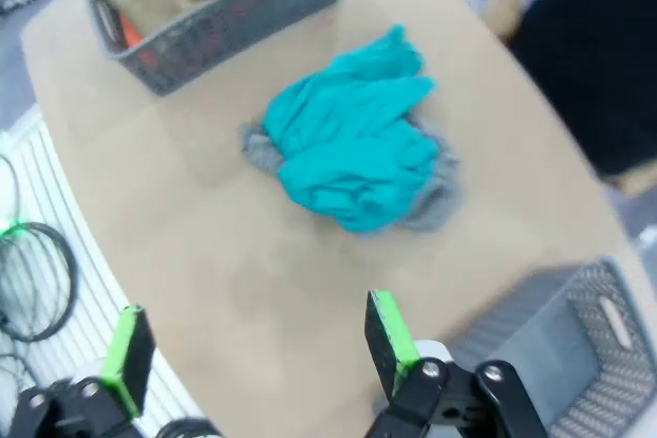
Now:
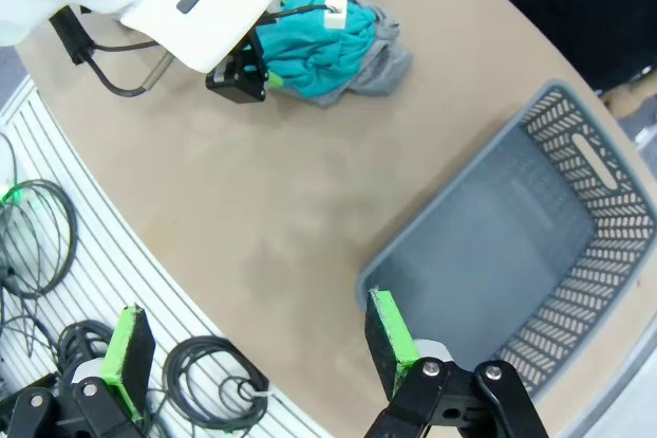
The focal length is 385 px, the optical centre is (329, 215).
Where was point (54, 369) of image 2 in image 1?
hidden
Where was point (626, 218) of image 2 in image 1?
[631, 369]
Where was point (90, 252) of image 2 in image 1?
[89, 311]
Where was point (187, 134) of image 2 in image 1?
[207, 225]
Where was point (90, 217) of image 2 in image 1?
[91, 274]
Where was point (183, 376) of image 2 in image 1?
out of view
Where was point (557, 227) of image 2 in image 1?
[564, 367]
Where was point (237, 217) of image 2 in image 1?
[250, 323]
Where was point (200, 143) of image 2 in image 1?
[220, 238]
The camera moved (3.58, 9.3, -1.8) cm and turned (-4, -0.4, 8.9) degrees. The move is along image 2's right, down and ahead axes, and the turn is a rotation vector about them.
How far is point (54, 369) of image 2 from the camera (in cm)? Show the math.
In image 1: hidden, so can't triangulate
Depth by eye ≈ 43.8 cm
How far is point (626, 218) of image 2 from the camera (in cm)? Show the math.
In image 1: (631, 369)
Lens distortion: too large to triangulate
Depth by eye ≈ 33.1 cm
